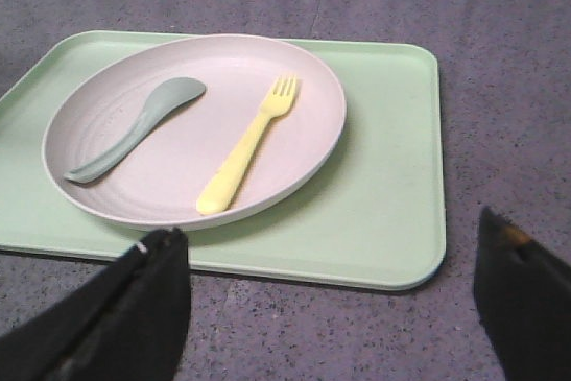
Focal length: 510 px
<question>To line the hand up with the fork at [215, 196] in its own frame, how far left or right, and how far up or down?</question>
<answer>Left by 74 mm, down by 98 mm</answer>
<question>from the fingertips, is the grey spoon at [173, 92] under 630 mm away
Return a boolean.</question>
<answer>True</answer>
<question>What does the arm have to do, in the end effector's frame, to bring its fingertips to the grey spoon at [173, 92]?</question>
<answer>Left by 126 mm, down by 58 mm, forward by 314 mm</answer>
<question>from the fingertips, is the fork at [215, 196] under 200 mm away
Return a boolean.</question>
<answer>False</answer>
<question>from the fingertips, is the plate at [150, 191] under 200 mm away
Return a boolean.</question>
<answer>False</answer>
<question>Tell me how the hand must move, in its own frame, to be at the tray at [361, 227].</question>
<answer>Right by 24 mm, down by 111 mm, forward by 192 mm</answer>
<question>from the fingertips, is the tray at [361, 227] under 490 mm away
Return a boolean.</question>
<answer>True</answer>
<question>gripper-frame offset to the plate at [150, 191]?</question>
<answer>Left by 124 mm, down by 104 mm, forward by 227 mm</answer>
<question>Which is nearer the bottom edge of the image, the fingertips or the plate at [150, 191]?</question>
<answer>The fingertips</answer>
